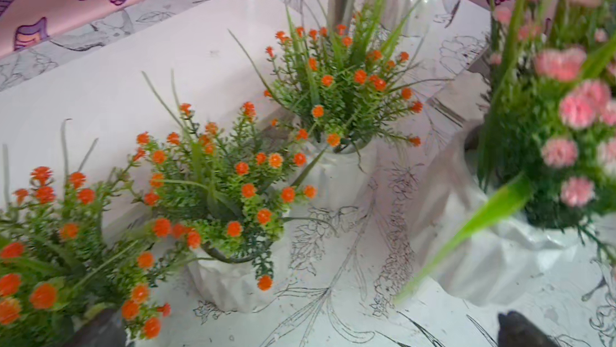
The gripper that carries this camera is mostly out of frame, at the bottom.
**In order to align with the pink plant near (x=560, y=148), should the arm translate left or right?**
right

**From the fingertips, how far forward (along the gripper axis) is the pink plant near (x=560, y=148)? Report lengths in centimetres. Just the number.**
6

